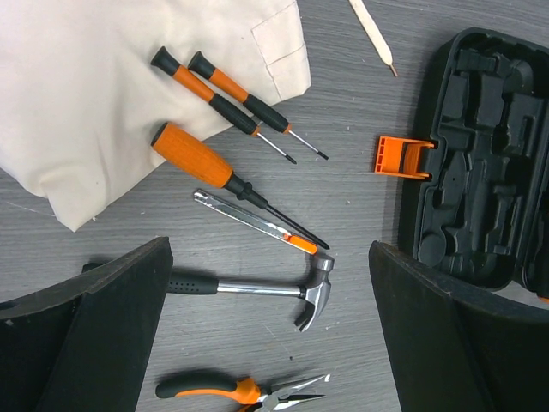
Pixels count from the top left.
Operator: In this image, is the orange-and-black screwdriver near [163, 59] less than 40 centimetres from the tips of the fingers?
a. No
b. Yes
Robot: b
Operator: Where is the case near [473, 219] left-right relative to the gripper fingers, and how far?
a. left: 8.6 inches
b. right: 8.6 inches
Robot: b
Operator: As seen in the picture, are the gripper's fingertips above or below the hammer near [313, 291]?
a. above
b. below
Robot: a
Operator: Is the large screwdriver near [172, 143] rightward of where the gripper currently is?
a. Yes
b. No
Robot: b
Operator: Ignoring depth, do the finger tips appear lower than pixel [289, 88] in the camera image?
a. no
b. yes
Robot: b
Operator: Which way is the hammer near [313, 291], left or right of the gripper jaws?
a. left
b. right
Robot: b
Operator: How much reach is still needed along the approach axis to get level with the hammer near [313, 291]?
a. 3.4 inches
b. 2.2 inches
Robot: b
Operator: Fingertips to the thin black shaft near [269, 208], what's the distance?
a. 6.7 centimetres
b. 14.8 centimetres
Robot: b
